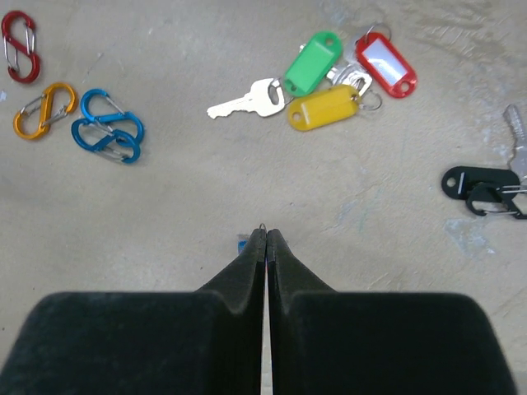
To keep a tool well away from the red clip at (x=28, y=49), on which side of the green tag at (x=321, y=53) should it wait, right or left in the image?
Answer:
Right
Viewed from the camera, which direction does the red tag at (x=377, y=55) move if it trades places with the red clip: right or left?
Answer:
Left
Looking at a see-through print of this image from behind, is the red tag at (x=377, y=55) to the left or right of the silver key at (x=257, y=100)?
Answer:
Left
